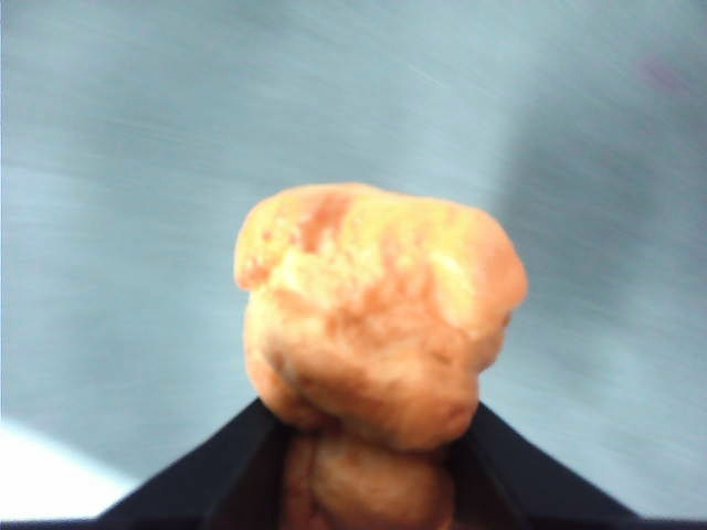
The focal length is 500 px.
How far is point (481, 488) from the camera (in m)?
0.08
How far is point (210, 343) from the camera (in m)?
0.28
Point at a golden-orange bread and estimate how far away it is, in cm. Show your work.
Location: (387, 293)
Edges: (238, 283), (502, 343)
Size in pixels = √((502 − 238)² + (343 − 283)²) = 271 px
Physical size ≈ 4.6 cm
Distance = focal length × physical size / size in pixels = 500 × 4.6 / 271 = 8.5 cm
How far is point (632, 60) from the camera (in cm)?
21.6
